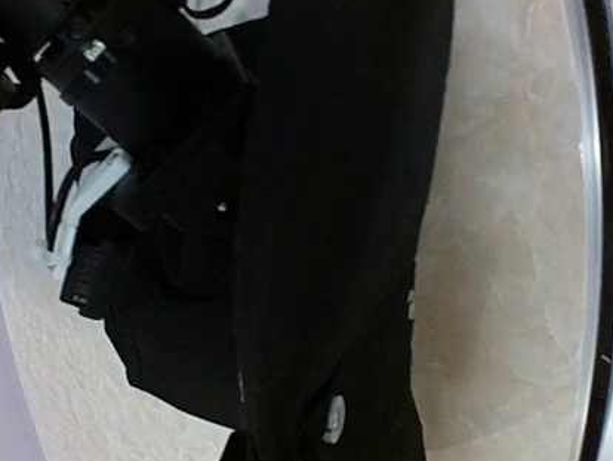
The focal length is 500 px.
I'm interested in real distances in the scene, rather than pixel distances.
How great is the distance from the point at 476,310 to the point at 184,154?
5.99 inches

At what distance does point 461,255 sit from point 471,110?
6.7 cm

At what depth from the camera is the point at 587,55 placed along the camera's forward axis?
0.18 m

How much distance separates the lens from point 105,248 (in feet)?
0.68

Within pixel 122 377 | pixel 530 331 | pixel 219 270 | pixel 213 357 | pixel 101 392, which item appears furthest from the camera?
pixel 101 392

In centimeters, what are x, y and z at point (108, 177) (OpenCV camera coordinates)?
(-7.7, -2.0, 18.6)

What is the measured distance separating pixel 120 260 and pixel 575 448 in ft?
0.77

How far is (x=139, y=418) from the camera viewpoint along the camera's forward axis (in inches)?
17.37

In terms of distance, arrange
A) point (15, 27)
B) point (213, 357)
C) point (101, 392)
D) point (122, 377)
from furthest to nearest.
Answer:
point (101, 392) → point (122, 377) → point (213, 357) → point (15, 27)

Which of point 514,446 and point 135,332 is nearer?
point 514,446

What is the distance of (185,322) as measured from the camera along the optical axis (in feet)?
1.10

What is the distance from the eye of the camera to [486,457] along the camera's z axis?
0.24 metres

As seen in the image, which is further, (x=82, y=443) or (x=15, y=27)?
(x=82, y=443)

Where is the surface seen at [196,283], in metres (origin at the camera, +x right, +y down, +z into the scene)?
(-0.071, 0.035, 0.321)

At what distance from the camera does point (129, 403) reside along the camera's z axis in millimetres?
447

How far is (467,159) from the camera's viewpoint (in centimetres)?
21.7

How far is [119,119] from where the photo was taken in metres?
0.17

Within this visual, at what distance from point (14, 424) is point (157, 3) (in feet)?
2.44

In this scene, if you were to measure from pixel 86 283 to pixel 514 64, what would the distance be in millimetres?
210

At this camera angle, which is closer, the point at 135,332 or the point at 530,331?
the point at 530,331

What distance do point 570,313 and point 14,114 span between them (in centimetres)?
54.4

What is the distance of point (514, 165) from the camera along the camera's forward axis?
205mm

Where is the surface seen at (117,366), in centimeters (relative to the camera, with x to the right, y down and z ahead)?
(-17.5, 13.1, 44.1)
